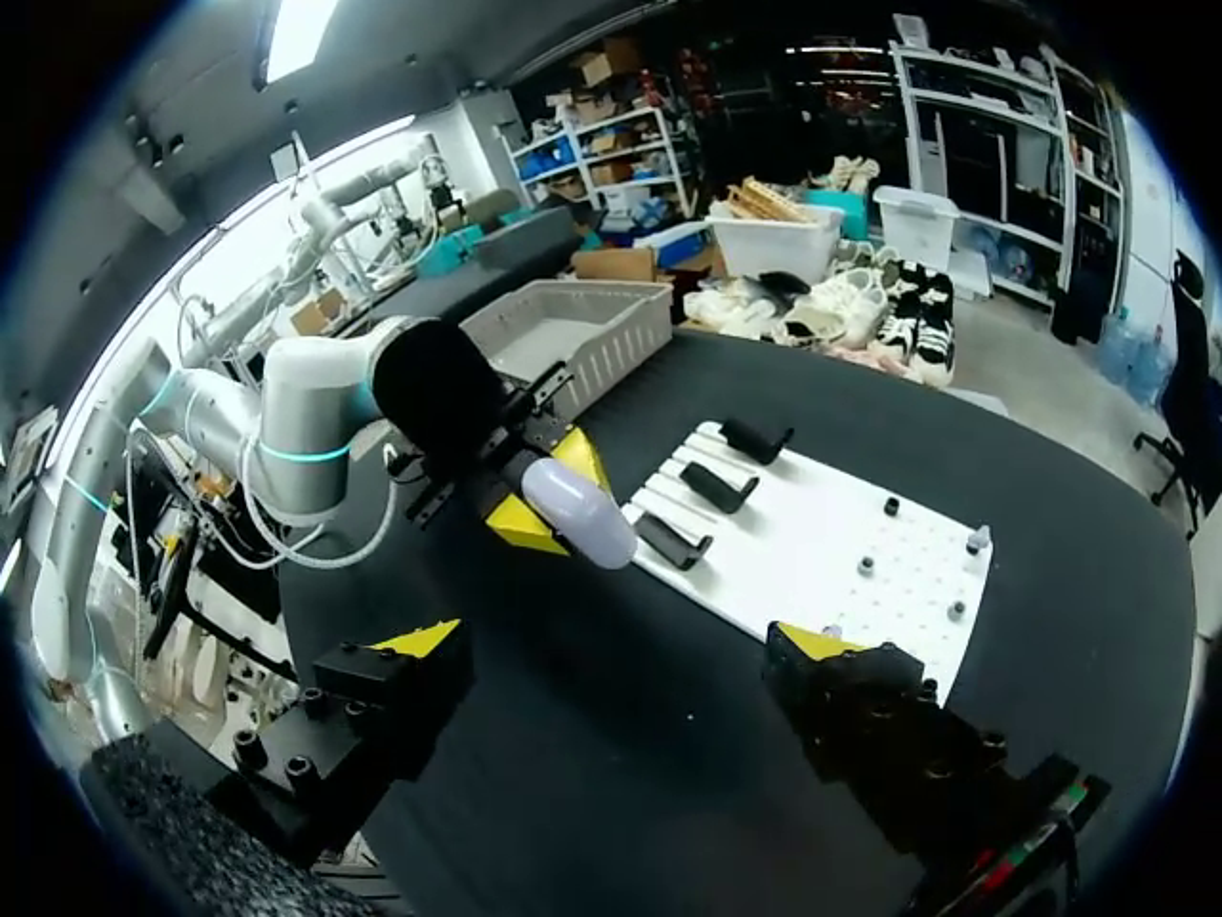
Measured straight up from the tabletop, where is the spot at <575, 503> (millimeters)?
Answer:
163 mm
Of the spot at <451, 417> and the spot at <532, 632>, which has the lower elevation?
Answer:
the spot at <532, 632>
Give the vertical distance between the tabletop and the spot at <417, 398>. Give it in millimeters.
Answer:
190 mm
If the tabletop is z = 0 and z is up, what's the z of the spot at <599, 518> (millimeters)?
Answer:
158 mm
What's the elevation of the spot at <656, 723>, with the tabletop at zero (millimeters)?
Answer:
0 mm
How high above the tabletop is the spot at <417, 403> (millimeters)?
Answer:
188 mm
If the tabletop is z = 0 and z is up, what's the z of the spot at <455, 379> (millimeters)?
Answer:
185 mm
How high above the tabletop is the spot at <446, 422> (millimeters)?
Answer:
168 mm
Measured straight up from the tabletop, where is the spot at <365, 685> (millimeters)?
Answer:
219 mm
